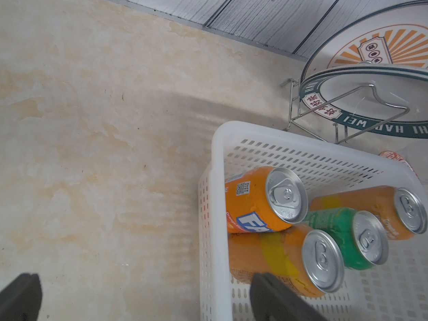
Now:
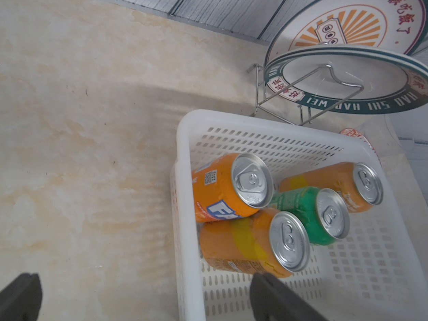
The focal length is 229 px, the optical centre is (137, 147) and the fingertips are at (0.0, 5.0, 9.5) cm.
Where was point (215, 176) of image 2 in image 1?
[248, 188]
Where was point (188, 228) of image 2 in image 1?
[219, 236]
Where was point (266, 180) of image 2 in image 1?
[300, 196]
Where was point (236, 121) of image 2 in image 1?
[271, 134]
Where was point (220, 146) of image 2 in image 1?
[252, 159]
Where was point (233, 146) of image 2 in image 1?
[265, 159]
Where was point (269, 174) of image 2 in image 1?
[304, 190]
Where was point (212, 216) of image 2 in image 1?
[241, 227]
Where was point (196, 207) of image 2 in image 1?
[227, 216]
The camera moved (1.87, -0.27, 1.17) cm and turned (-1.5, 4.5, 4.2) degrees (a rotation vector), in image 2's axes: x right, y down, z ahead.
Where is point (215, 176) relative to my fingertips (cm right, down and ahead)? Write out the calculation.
In image 1: (248, 188)
Lens distortion: small
Corrected for the turn = (248, 188) rotated by (1.5, -4.5, -4.2) degrees = (229, 173)
Disparity in x = 229 - 215 = 14 px
Pixels from centre = 229 - 137 = 92 px
Depth = (focal length * move right - pixels from centre * move ahead) / disparity = (229 * 1.87 - 92 * 1.17) / 14 = (428.23 - 107.64) / 14 = 320.59 / 14 = 22.9 cm
Right of the camera ≈ 7.7 cm
Down from the camera ≈ 2.7 cm
From the fingertips = (right, down, depth) - fingertips = (7.7, 2.7, 22.9) - (0.0, 5.0, 9.5) = (7.7, -2.3, 13.4) cm
Is that point where the fingertips would close? no
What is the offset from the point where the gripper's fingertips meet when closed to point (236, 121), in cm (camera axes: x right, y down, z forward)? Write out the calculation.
In image 1: (271, 134)
Lens distortion: small
Corrected for the turn = (271, 134) rotated by (1.5, -4.5, -4.2) degrees = (247, 120)
Disparity in x = 247 - 236 = 11 px
Pixels from centre = 247 - 137 = 110 px
Depth = (focal length * move right - pixels from centre * move ahead) / disparity = (229 * 1.87 - 110 * 1.17) / 11 = (428.23 - 128.7) / 11 = 299.53 / 11 = 27.2 cm
Right of the camera = (x - centre x) * depth / focal length = (236 - 137) * 27.2 / 229 = 11.8 cm
Down from the camera = (y - centre y) * depth / focal length = (121 - 147) * 27.2 / 229 = -3.1 cm
From the fingertips = (right, down, depth) - fingertips = (11.8, -3.1, 27.2) - (0.0, 5.0, 9.5) = (11.8, -8.1, 17.7) cm
Is that point where the fingertips would close? no
